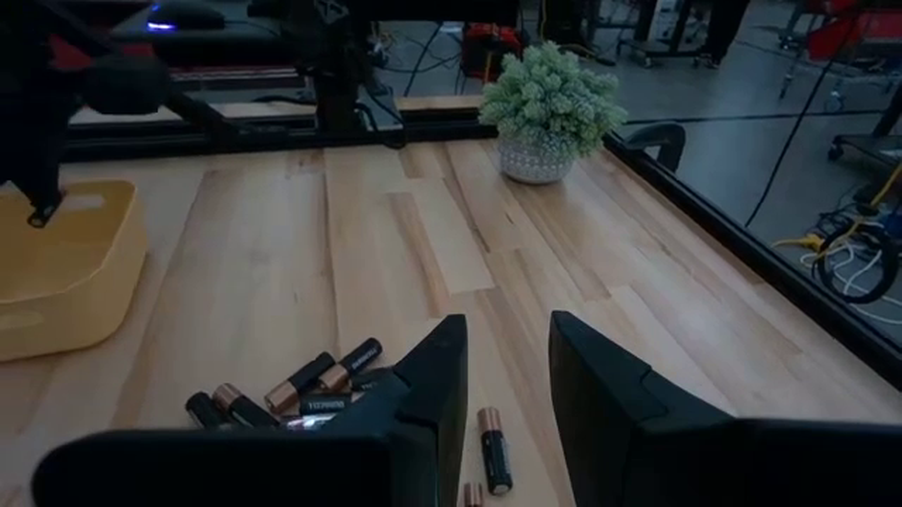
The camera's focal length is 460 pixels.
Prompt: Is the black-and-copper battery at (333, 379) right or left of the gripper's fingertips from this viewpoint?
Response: left

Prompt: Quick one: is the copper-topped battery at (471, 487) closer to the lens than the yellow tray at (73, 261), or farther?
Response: closer

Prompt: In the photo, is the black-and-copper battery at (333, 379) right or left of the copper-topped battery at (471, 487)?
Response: left

